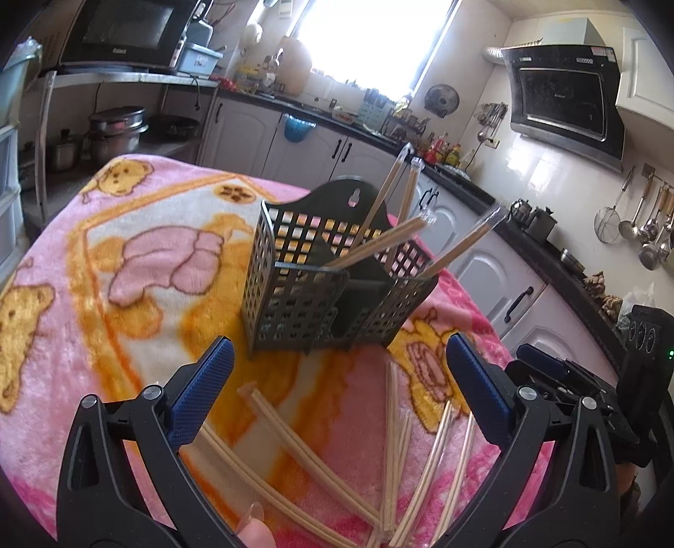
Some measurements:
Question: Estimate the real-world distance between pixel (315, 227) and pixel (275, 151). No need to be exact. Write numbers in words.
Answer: One thousand three hundred fifty-six millimetres.

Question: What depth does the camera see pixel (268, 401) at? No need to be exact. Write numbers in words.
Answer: One hundred ninety-two millimetres.

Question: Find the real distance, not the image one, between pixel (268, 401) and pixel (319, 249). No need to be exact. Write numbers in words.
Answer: One hundred forty-five millimetres.

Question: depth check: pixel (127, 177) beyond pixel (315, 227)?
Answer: Yes.

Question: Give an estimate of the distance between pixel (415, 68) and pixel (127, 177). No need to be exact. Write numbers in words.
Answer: Two thousand two hundred twenty-six millimetres.

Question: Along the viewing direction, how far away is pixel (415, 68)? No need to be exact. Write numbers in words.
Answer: One thousand six hundred twenty-three millimetres.

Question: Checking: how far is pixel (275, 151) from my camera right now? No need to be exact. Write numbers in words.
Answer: One thousand three hundred ninety millimetres.

